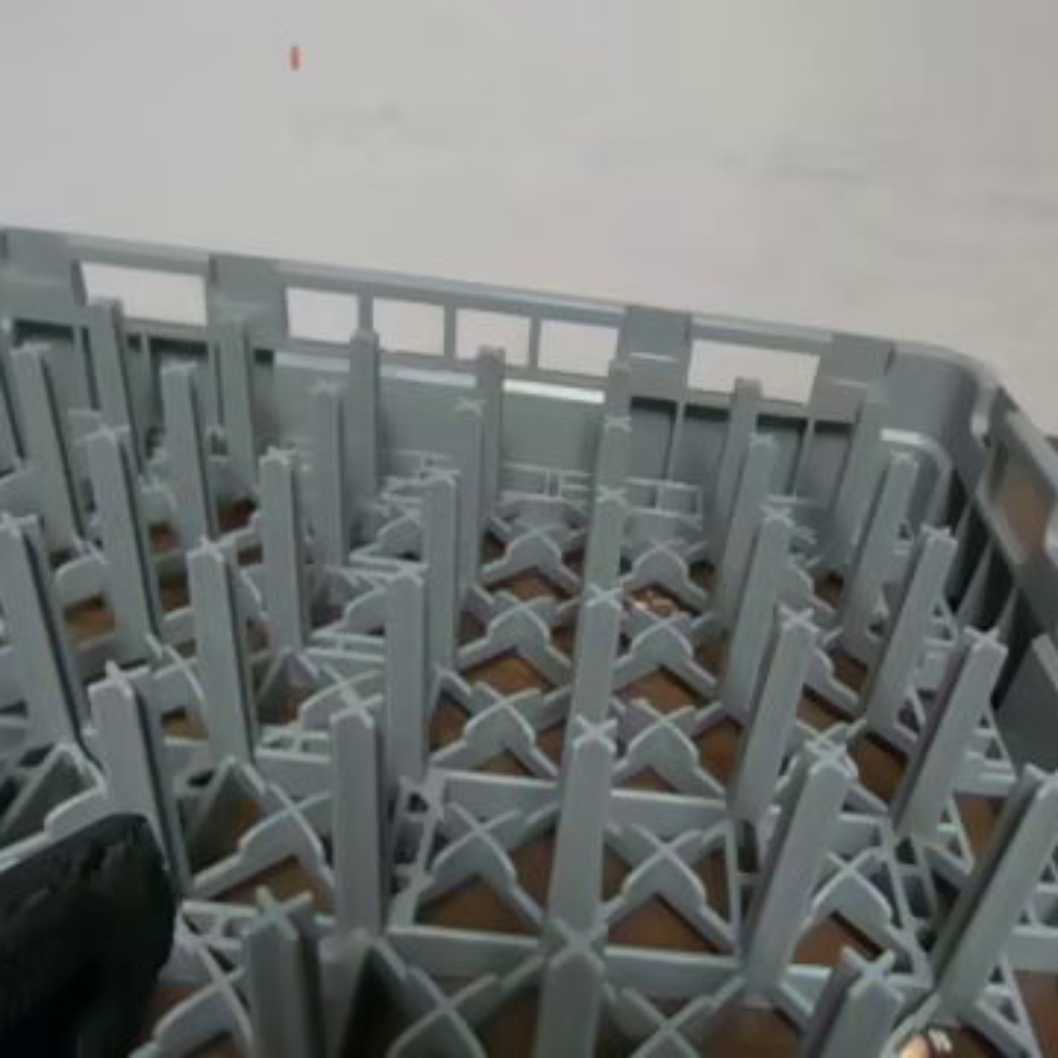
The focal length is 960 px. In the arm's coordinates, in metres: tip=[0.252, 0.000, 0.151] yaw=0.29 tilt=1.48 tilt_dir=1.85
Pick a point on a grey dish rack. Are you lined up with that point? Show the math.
Grey dish rack: pixel (548, 589)
Going straight down, the gripper lands: below the image
Gap right in the image ~ -0.008 m
Gap up in the image ~ 0.264 m
Image right, in the arm's axes = (cos(yaw), sin(yaw)) = (cos(0.29), sin(0.29)) = (0.958, 0.286)
Image up, in the arm's axes = (-sin(yaw), cos(yaw)) = (-0.286, 0.958)
Move = gap right * image right + gap up * image up = -0.008 * (0.958, 0.286) + 0.264 * (-0.286, 0.958) = (-0.083, 0.251) m
Goal = tip + move = (0.252, 0.000) + (-0.083, 0.251) = (0.169, 0.251) m
Distance to move = sqrt((-0.083)**2 + 0.251**2) = 0.264 m
Lined up (within 0.02 m)? 0.264 >= 0.02, so no
